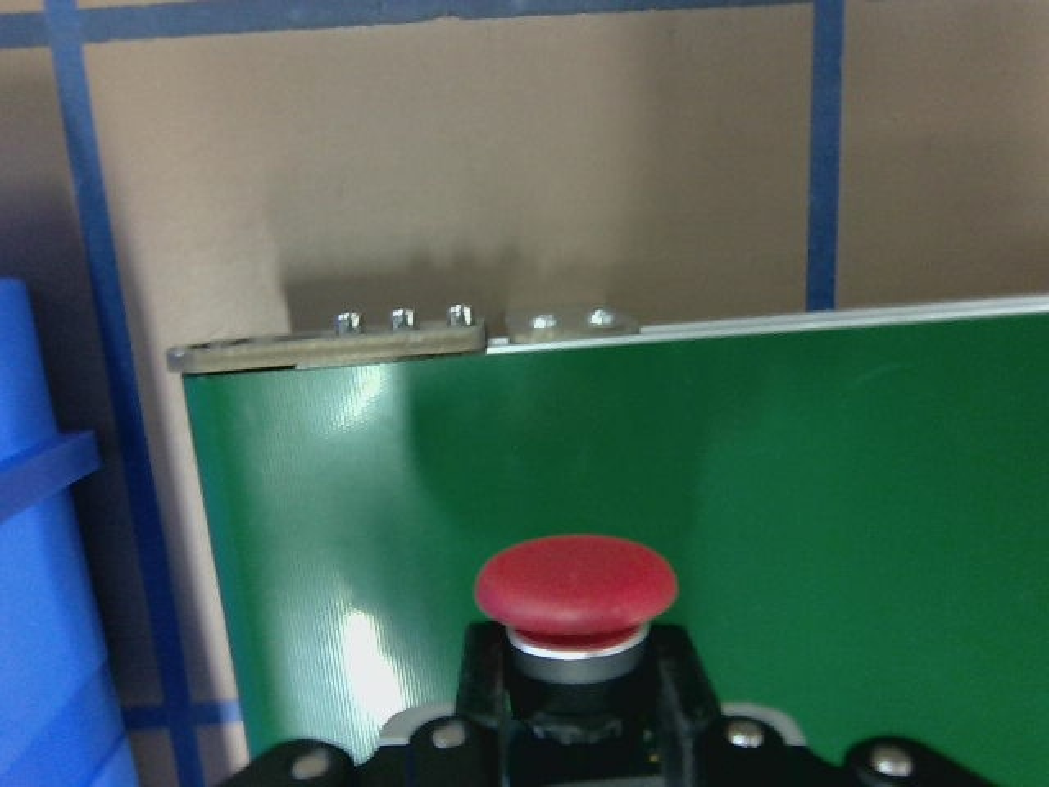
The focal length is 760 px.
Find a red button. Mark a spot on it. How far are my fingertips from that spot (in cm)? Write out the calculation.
Where the fingertips would meet: pixel (587, 669), depth ~ 16.0 cm
Red button: pixel (566, 591), depth ~ 14.5 cm
Ahead = object depth - fingertip depth = 14.5 - 16.0 = -1.5 cm
Right of the fingertips ~ -0.5 cm
Down from the fingertips ~ -2.0 cm
Distance = sqrt(ahead**2 + right**2 + down**2) = sqrt((-1.5)**2 + (-0.5)**2 + (-2.0)**2) = 2.5 cm
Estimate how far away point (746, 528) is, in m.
0.205
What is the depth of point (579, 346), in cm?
19.1
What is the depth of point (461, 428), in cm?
19.6
